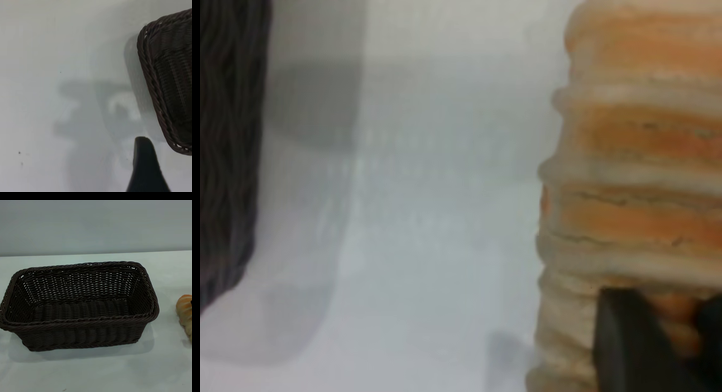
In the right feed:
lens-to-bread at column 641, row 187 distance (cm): 12.0
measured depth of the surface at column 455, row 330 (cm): 17.4
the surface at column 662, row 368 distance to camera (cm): 9.0
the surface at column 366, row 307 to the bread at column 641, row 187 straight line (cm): 10.8
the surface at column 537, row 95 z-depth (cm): 16.5
